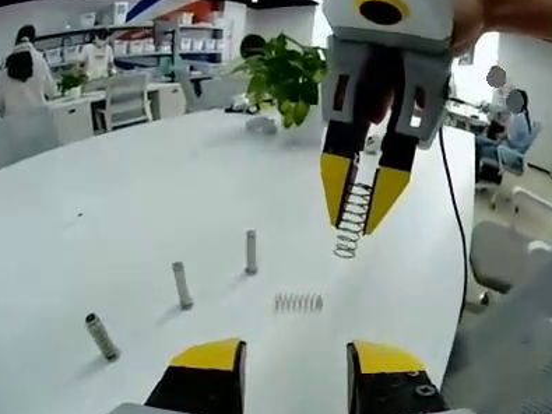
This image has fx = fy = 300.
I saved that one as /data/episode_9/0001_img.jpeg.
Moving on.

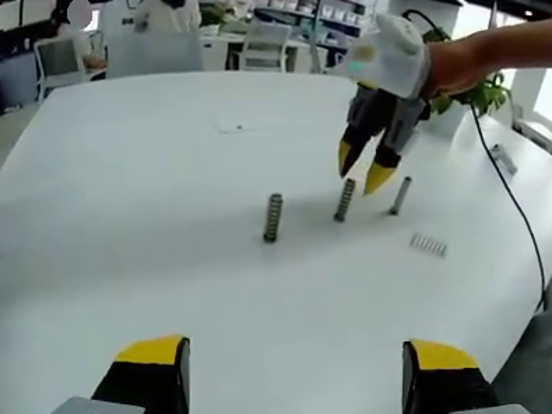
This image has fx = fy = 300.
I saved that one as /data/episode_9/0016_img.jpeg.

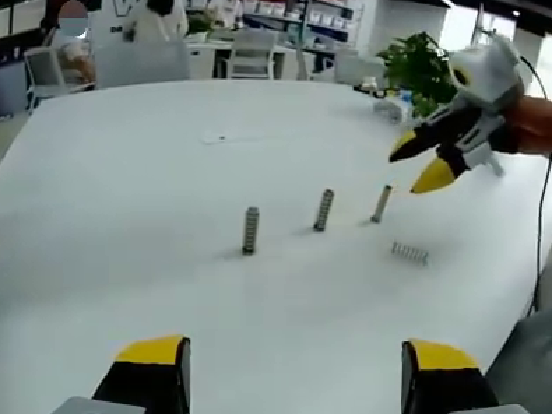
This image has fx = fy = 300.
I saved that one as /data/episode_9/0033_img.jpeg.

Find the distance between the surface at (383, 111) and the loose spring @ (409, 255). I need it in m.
Approx. 0.826 meters

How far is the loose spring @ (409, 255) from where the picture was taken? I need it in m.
Approx. 0.363 meters

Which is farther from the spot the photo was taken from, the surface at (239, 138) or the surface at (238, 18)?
The surface at (238, 18)

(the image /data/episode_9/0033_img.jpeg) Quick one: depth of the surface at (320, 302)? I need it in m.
Approx. 0.286 meters

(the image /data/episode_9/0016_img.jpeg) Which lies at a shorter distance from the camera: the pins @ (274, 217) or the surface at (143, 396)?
The surface at (143, 396)

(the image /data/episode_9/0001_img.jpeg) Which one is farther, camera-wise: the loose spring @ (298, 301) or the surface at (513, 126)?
The surface at (513, 126)

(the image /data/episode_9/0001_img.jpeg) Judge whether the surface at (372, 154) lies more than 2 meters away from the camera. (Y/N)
N

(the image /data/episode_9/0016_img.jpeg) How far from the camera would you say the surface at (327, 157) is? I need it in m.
Approx. 0.535 meters

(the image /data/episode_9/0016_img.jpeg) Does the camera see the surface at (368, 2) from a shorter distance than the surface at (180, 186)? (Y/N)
N

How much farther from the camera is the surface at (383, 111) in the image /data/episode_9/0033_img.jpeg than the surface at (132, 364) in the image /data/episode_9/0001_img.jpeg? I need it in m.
0.799 meters

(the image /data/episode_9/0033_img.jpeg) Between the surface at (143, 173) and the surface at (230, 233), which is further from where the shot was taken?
The surface at (143, 173)

